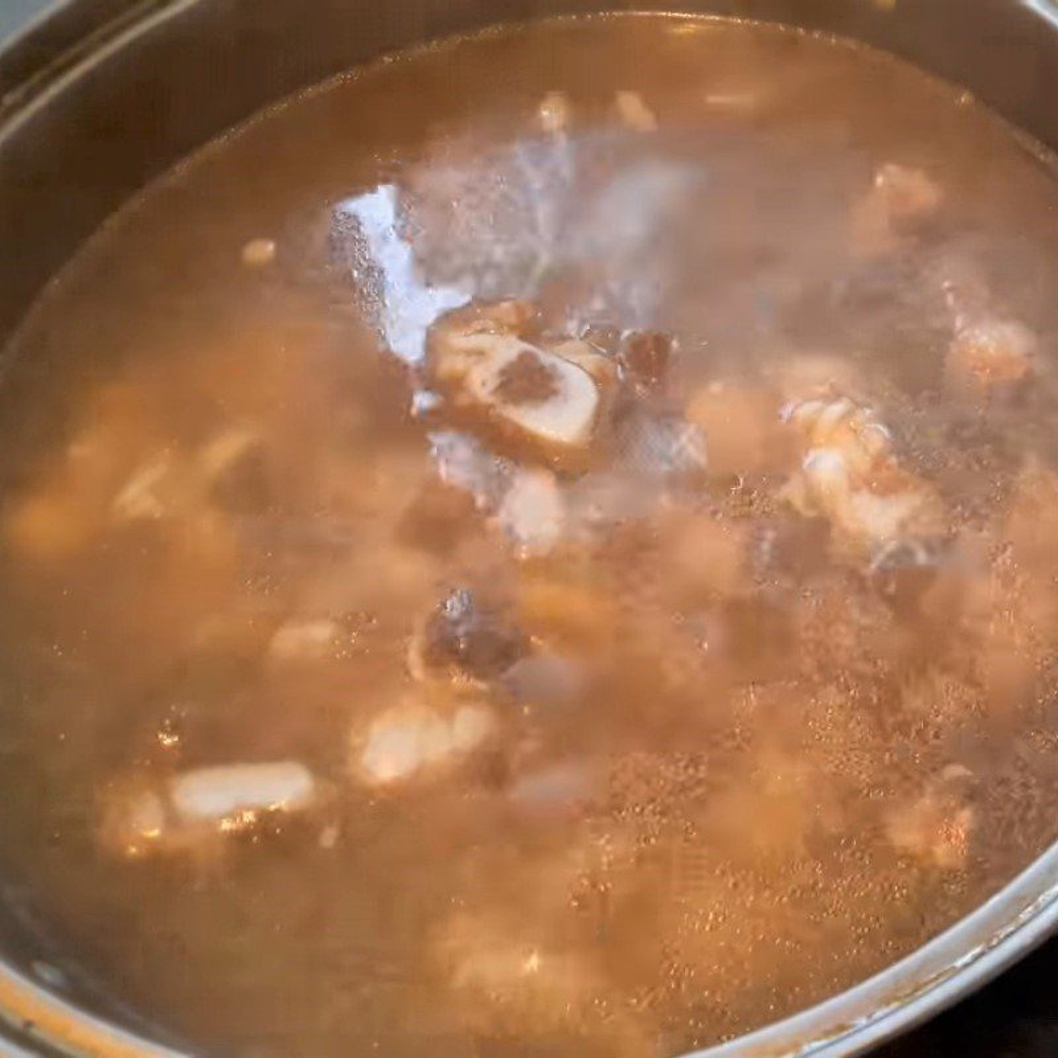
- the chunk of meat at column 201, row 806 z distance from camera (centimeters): 61
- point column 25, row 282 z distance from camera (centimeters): 74
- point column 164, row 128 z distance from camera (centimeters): 77
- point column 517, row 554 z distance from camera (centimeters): 65
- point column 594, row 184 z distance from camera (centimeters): 75
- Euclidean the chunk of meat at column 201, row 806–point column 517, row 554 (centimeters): 11
